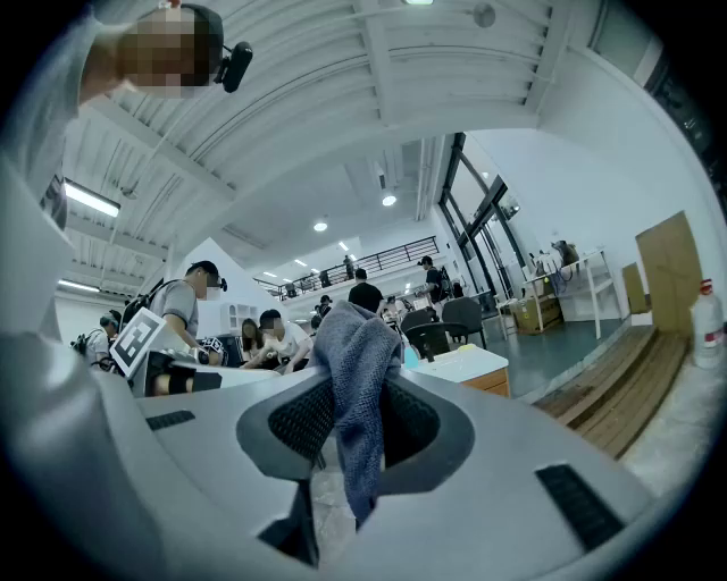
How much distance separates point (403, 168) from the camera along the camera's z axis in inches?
194.58

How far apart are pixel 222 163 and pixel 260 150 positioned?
46.6 cm

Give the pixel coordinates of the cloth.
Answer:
(354, 375)

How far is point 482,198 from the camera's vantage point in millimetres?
3480

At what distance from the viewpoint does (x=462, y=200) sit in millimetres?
4447

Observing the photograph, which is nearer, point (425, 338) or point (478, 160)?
point (425, 338)

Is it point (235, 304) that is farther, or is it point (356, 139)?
point (235, 304)

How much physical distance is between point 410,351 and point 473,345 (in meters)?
0.39

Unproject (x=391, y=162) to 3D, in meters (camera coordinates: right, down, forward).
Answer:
(0.945, -3.847, 4.644)

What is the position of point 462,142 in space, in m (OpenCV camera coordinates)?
(2.557, -3.611, 3.176)

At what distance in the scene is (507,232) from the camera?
2.98 m

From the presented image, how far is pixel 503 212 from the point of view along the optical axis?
116.53 inches

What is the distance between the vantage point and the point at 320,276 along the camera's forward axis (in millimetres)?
7244

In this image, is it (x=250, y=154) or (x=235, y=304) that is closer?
(x=250, y=154)

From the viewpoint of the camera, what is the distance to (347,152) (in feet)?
4.66

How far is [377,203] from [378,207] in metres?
0.18

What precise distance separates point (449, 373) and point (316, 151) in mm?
2037

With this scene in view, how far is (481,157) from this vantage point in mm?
2837
